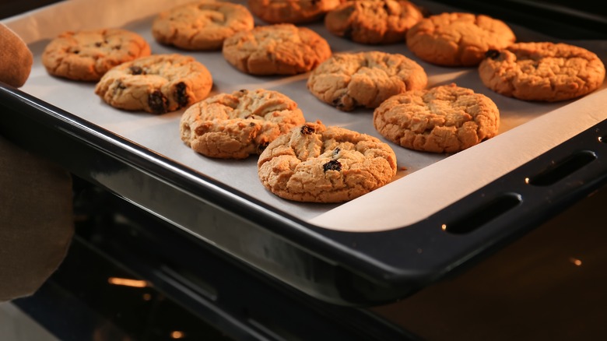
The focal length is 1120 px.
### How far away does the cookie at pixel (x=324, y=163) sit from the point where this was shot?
Measured from the camera, the cookie at pixel (x=324, y=163) is 593 millimeters away.

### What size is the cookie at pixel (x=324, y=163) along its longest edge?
The overall length of the cookie at pixel (x=324, y=163) works out to 73 millimeters.

